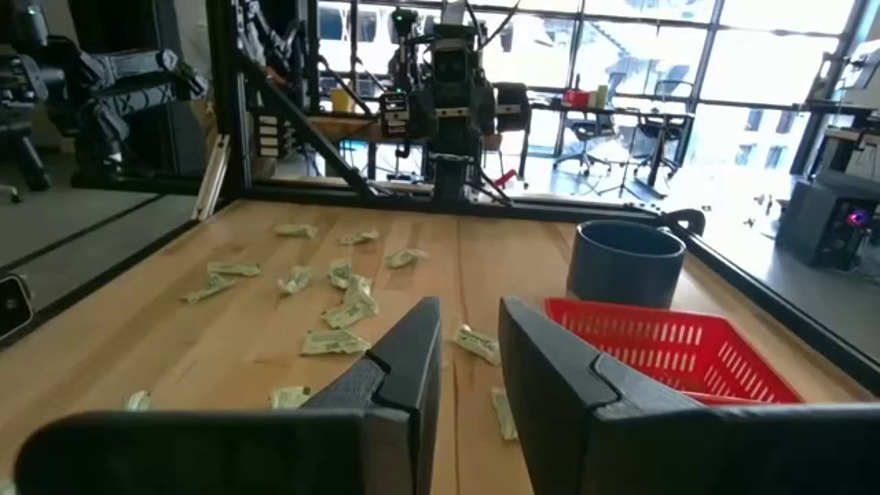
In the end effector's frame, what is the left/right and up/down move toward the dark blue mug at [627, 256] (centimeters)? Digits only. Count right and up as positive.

16.4, -9.8

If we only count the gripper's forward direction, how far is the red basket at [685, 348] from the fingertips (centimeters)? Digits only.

22.5

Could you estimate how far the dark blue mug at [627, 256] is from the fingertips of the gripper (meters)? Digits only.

0.344

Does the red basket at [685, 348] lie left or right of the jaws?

right

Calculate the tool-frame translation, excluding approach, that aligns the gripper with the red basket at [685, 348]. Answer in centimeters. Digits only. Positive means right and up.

19.8, -15.7

